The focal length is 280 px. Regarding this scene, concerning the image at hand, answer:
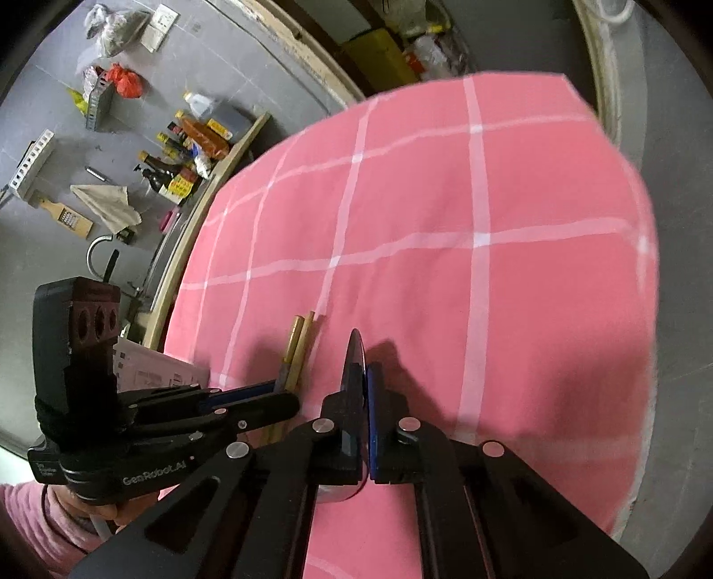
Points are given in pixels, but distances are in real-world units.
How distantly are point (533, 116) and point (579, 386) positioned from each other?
16.9 cm

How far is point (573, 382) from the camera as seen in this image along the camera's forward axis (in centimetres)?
7.8

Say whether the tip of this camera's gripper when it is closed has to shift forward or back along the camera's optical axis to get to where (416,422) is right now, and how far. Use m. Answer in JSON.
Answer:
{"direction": "back", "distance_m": 0.050}

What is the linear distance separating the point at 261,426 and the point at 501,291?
13.2 centimetres

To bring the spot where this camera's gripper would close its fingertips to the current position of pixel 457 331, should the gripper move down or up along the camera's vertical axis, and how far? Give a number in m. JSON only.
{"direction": "up", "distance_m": 0.023}

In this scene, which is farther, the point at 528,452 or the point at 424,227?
the point at 424,227

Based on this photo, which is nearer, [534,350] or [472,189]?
[534,350]

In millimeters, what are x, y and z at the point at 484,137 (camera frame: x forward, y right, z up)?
(143, 83, 107)

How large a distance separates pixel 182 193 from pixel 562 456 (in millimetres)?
1032

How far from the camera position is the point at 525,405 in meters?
0.086

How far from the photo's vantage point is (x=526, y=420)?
0.084m

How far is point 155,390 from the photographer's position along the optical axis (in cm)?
14.8

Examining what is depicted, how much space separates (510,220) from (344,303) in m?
0.103

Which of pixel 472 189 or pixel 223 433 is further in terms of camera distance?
pixel 472 189

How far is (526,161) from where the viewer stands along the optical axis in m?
0.120

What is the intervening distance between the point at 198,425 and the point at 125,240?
3.367 ft

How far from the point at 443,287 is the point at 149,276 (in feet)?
3.267

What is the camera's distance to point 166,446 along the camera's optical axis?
76 mm

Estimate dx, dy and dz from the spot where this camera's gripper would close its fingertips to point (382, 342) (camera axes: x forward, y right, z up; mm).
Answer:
(8, 11, 16)

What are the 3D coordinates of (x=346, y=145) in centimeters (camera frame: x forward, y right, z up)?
(22.0, -1.1, 14.1)

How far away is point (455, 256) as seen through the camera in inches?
5.10

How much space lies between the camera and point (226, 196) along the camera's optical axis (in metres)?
0.350

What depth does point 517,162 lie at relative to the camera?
12.4 centimetres

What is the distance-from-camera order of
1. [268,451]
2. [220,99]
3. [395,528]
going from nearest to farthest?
[268,451]
[395,528]
[220,99]

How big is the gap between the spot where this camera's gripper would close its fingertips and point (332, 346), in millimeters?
32

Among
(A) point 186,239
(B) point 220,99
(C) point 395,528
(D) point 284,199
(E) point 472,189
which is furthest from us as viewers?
(B) point 220,99

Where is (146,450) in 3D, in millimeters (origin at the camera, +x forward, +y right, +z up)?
(69, -80, -57)
